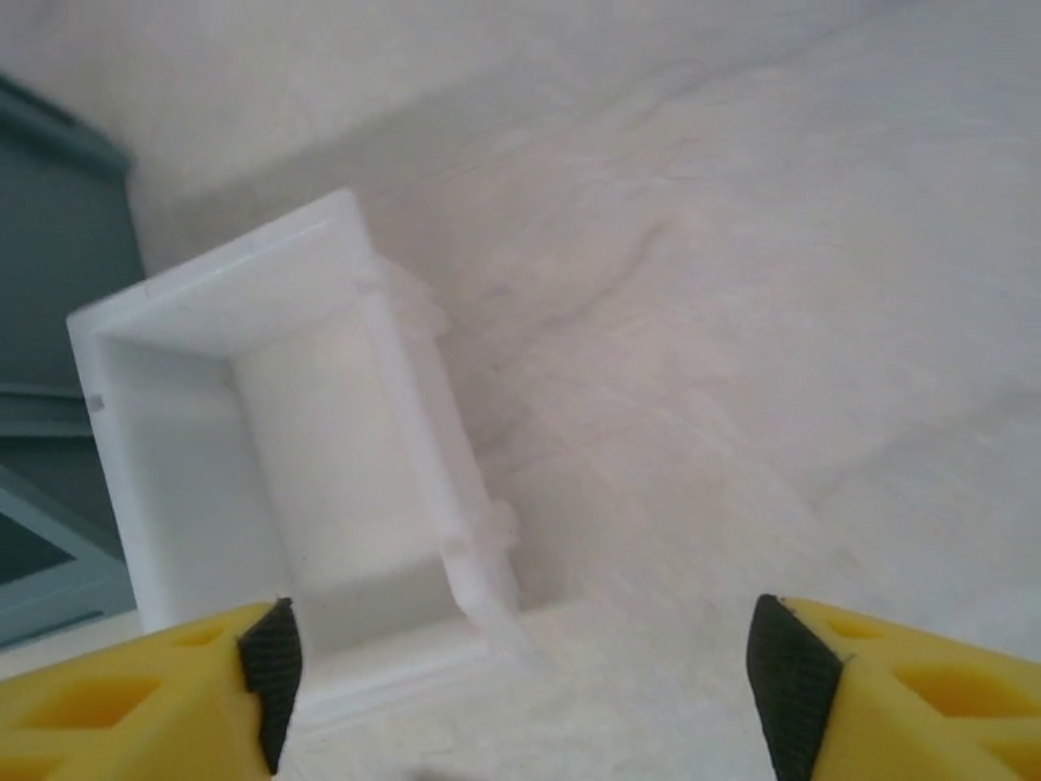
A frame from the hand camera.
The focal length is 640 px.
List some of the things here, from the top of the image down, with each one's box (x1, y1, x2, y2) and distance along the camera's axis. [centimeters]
dark teal plastic crate: [0, 76, 143, 648]; 26.6 cm
white plastic bin: [70, 192, 525, 727]; 29.8 cm

